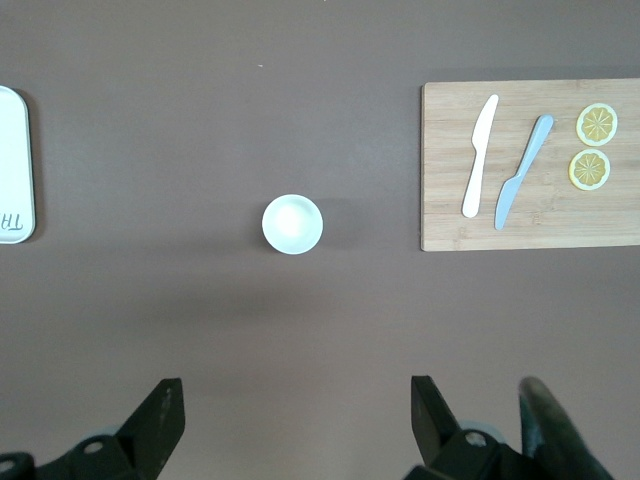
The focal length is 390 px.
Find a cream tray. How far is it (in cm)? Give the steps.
Position in the image: (12, 170)
Edges: (17, 243), (18, 93)
Size in the image = √((18 − 17)² + (243 − 93)²) = 150 px
Physical size ≈ 21.2 cm
Depth = focal length × physical size / size in the image = 390 × 21.2 / 150 = 55.1 cm
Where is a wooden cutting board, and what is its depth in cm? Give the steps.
Position in the image: (445, 170)
Edges: (528, 80), (531, 248)
Size in the image = √((531 − 528)² + (248 − 80)²) = 168 px
Physical size ≈ 23.9 cm
Depth = focal length × physical size / size in the image = 390 × 23.9 / 168 = 55.5 cm
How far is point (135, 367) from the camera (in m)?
0.59
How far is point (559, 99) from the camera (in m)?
0.54
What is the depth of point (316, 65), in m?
0.54
